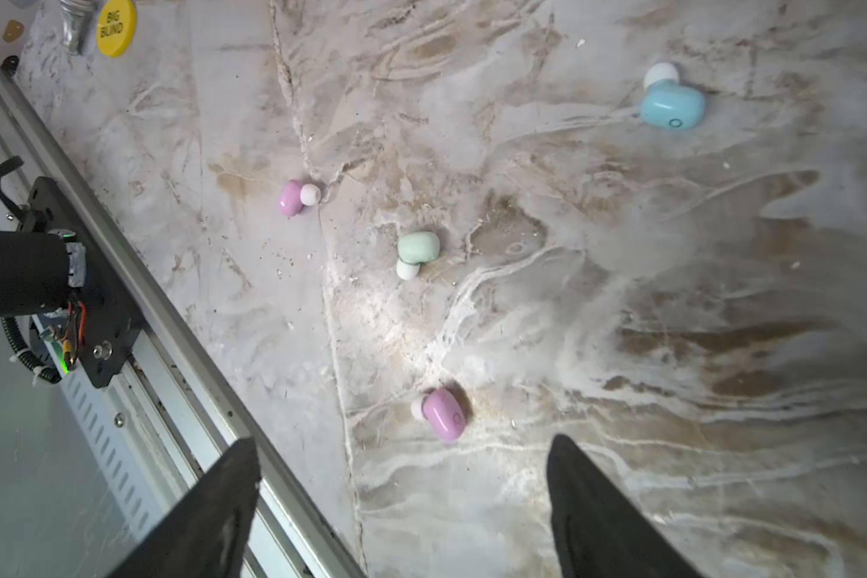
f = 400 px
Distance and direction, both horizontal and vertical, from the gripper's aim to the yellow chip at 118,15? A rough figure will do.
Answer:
25 cm to the left, 9 cm up.
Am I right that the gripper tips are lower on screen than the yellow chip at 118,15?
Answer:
Yes.
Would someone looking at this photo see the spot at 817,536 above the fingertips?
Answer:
No.
